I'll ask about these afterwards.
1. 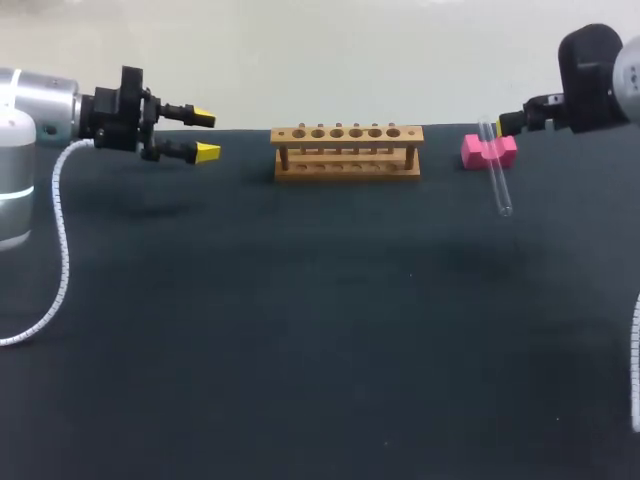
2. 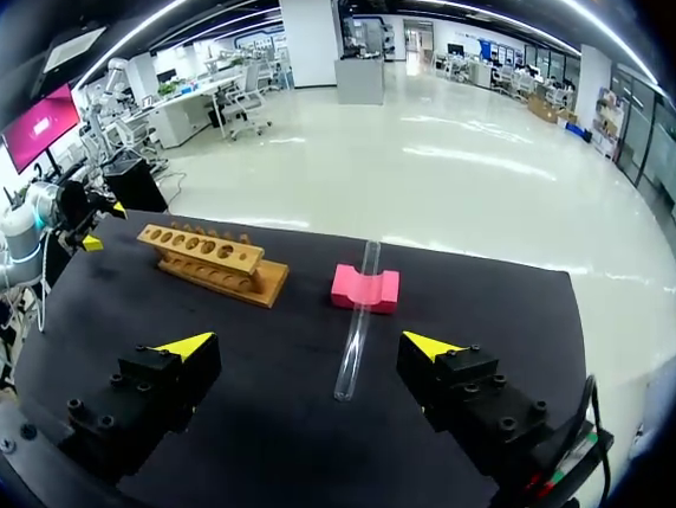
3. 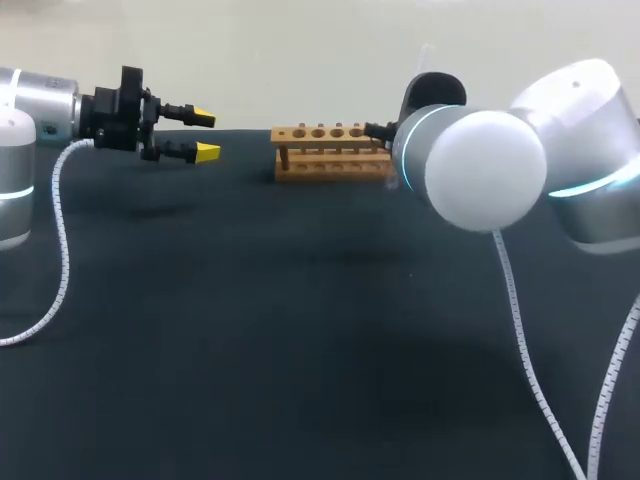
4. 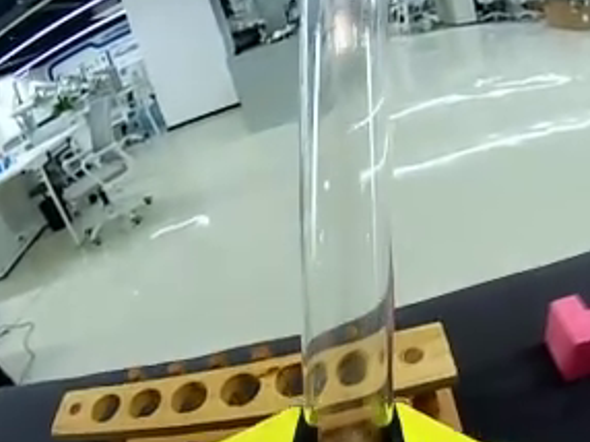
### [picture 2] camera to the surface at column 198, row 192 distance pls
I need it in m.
1.98 m

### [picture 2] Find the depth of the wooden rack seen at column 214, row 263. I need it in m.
0.27 m

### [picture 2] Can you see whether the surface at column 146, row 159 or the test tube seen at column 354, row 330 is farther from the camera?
the surface at column 146, row 159

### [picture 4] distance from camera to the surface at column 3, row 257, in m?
3.10 m

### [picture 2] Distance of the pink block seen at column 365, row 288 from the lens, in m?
0.31 m

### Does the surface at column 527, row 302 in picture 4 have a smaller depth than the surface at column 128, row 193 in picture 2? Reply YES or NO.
YES

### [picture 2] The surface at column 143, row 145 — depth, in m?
2.72 m

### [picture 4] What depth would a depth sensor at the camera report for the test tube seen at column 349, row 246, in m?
0.09 m

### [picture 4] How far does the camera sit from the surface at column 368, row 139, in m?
0.09 m

